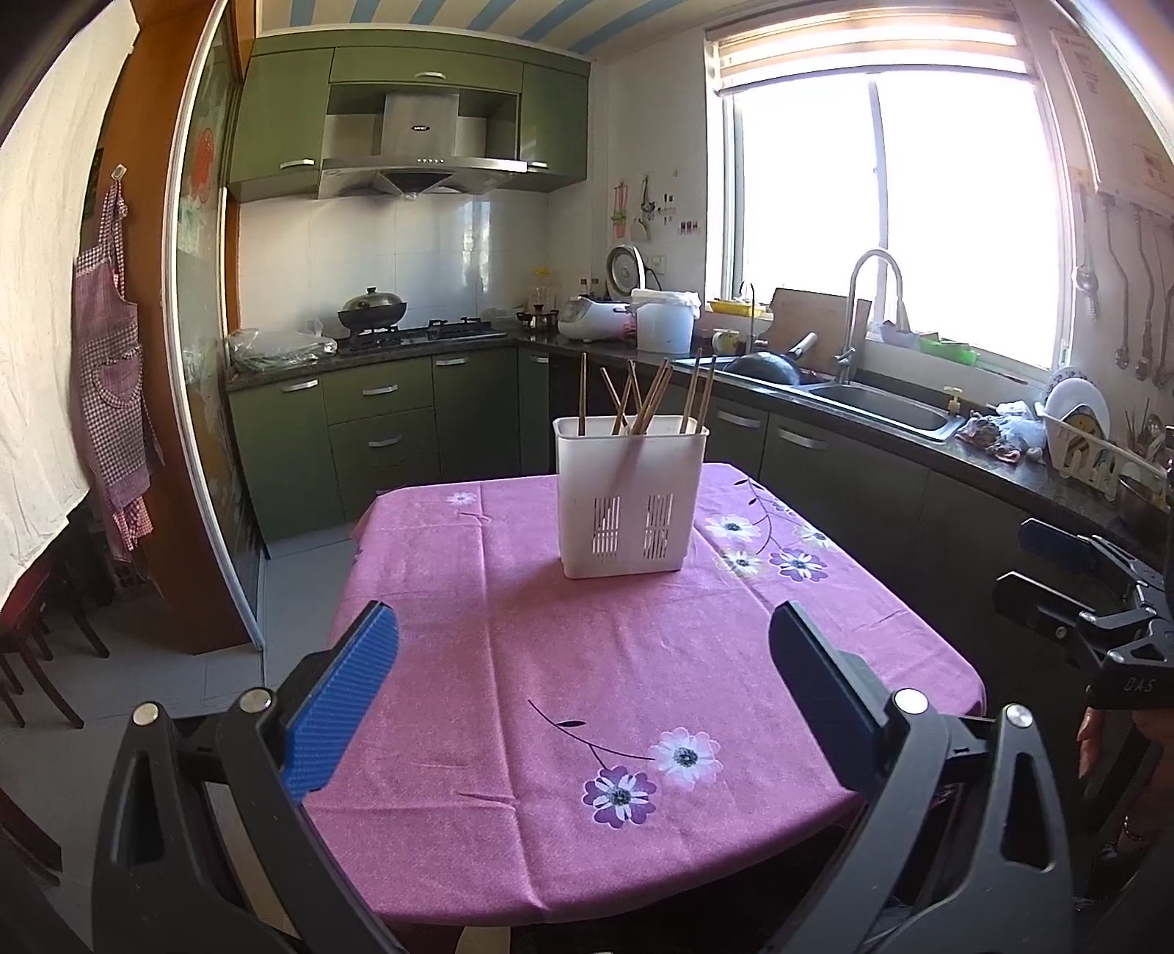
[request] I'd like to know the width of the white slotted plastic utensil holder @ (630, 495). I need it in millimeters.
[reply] That'd be about 137 mm.
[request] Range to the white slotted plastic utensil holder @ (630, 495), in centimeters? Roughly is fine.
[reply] That's 43 cm.
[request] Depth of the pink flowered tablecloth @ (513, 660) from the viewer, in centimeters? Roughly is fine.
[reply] It's roughly 36 cm from the lens.
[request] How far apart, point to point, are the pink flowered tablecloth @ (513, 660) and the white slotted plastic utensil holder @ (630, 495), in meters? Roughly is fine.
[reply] 0.19 m
